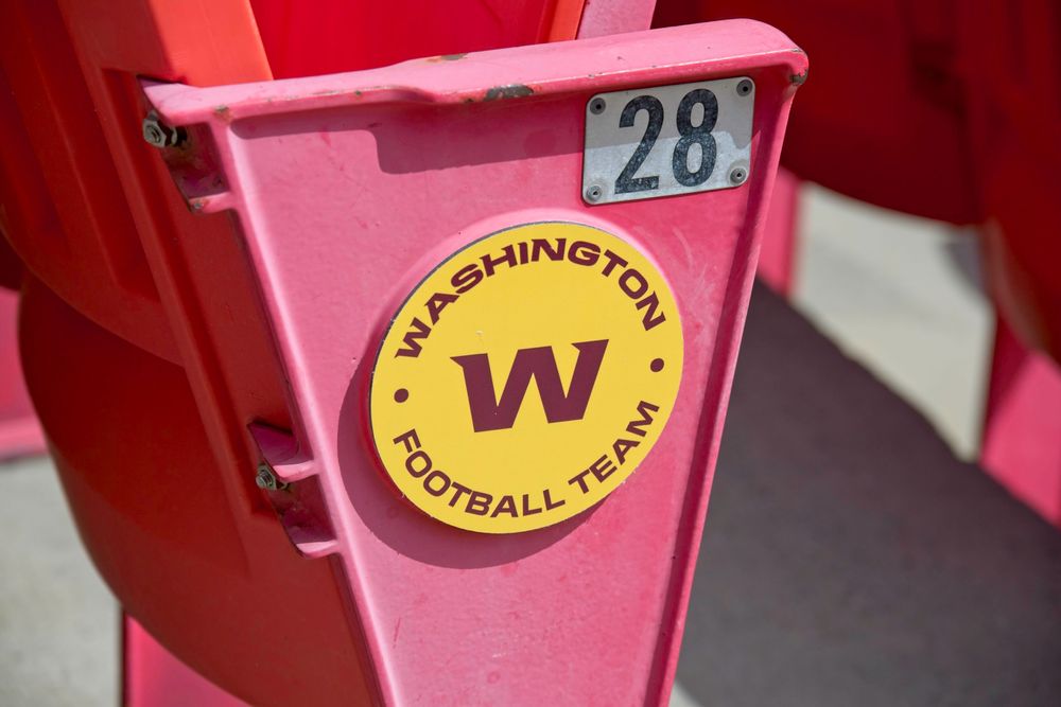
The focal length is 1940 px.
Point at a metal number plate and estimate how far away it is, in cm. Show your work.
Position in the image: (667, 140)
Opposite edges: (583, 161), (750, 119)
Span in the image = √((750 − 583)² + (161 − 119)²) = 172 px
Actual span ≈ 6.4 cm
Depth = focal length × actual span / span in the image = 1940 × 6.4 / 172 = 72.2 cm
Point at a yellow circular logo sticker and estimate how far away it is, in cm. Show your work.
Position in the image: (526, 377)
Opposite edges: (405, 494), (647, 261)
Span in the image = √((647 − 405)² + (494 − 261)²) = 336 px
Actual span ≈ 12.8 cm
Depth = focal length × actual span / span in the image = 1940 × 12.8 / 336 = 73.9 cm
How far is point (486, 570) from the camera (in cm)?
77.9
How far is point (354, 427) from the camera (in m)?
0.726
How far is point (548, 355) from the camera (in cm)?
73.6
